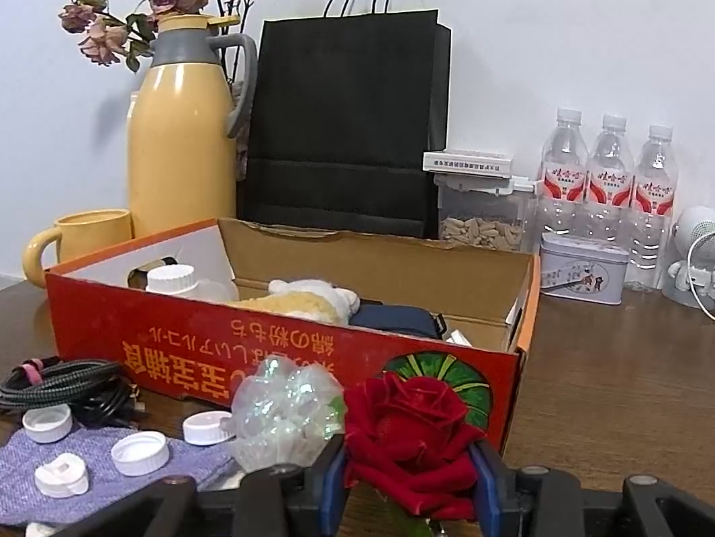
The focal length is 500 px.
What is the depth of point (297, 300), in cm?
29.0
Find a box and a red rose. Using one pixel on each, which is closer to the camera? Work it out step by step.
Box: at (179, 346), depth: about 26.6 cm
Red rose: at (410, 437), depth: about 13.1 cm
Depths: 13.1 < 26.6
Closer to the camera: red rose
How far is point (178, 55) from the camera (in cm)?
47.2
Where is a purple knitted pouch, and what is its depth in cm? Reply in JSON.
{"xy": [0, 488], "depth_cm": 17.2}
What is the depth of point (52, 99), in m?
0.801
